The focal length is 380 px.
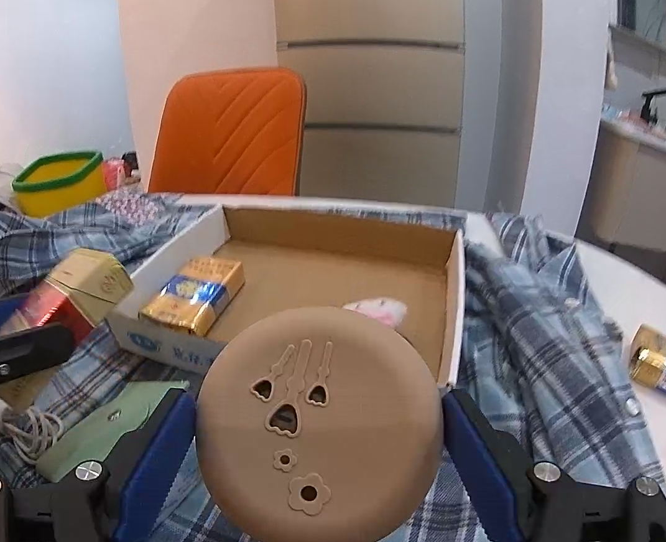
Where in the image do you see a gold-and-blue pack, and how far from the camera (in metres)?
[193,294], 0.284 metres

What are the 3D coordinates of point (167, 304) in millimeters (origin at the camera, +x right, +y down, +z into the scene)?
(-127, 25, 273)

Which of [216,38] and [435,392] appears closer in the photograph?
[435,392]

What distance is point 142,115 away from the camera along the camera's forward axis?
5.230 feet

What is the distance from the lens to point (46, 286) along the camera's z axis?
0.497 feet

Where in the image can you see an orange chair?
(230, 132)

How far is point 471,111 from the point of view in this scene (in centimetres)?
143.1

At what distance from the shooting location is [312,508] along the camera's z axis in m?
0.095

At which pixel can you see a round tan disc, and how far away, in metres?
[318, 430], 0.106 metres

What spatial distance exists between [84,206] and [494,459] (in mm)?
524

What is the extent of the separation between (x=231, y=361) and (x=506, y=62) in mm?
1535

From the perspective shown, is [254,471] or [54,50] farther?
[54,50]

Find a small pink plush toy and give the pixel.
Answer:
(380, 309)

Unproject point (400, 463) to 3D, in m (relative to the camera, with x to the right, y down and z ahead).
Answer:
(0.020, 0.055, 0.098)

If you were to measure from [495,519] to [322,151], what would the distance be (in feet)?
3.617

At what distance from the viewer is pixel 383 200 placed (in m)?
1.141

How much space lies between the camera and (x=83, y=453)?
15.0 centimetres

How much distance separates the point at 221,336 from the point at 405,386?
7.66 inches

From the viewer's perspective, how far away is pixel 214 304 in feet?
0.924

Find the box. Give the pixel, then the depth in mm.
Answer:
(342,228), 355 mm

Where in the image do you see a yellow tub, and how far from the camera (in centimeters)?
[56, 181], 39.4 centimeters

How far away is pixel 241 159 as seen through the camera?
0.569m

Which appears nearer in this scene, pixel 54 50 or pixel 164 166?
pixel 164 166
